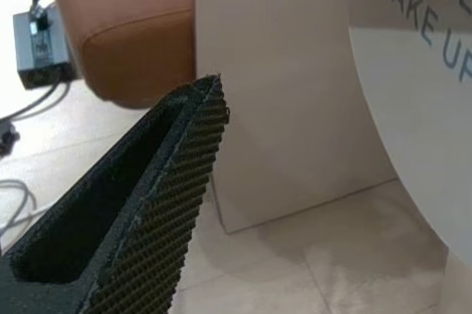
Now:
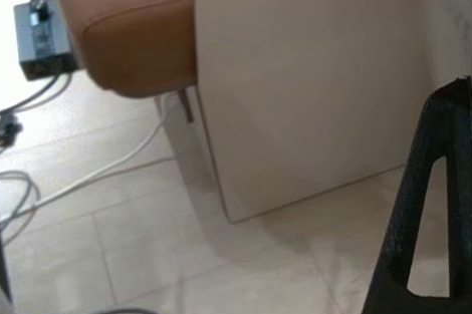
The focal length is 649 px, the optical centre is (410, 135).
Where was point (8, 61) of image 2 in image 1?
[7, 71]
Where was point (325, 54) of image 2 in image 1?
[324, 67]
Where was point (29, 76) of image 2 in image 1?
[28, 85]
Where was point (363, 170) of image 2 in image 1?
[359, 182]
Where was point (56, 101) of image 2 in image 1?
[54, 110]
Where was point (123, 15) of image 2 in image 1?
[124, 27]
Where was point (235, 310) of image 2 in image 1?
out of view
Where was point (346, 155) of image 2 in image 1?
[343, 168]
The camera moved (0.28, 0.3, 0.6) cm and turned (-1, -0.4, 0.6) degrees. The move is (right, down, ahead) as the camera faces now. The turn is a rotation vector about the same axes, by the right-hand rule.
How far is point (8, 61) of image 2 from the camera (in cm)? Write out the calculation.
Same point in image 1: (7, 71)
Lens distortion: small
Corrected for the turn = (7, 71) rotated by (1, 0.4, -0.6) degrees = (12, 64)
Parallax in x = 12 - 8 = 4 px, too small to triangulate
Estimated depth: about 134.5 cm
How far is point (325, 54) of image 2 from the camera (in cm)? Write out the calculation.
Same point in image 1: (324, 67)
Lens distortion: small
Corrected for the turn = (324, 67) rotated by (1, 0.4, -0.6) degrees = (328, 56)
Parallax in x = 328 - 325 = 3 px, too small to triangulate
Estimated depth: about 94.9 cm
